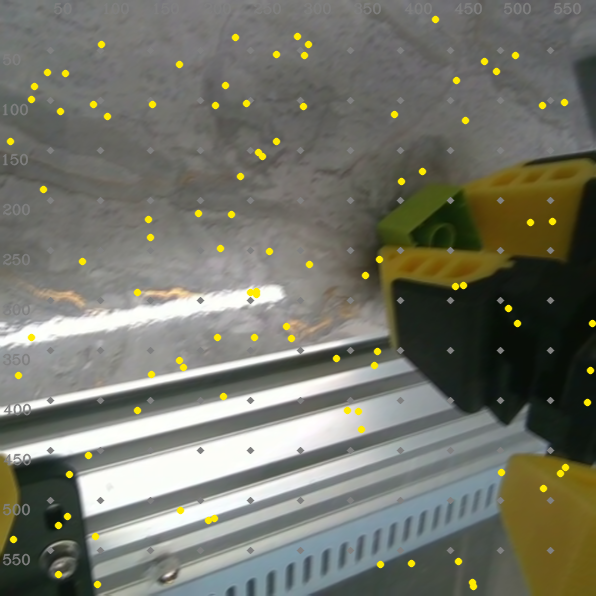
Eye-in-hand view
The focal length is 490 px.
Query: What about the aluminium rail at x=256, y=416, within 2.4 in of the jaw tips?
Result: Nope
